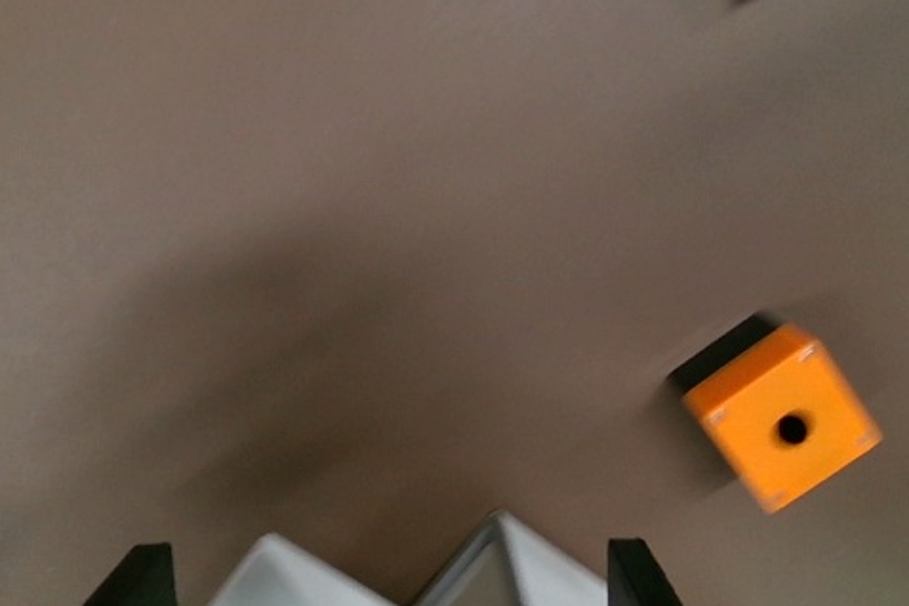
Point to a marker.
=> I can't find the marker in this picture.
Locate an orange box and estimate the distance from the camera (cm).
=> (780, 414), 40.8 centimetres
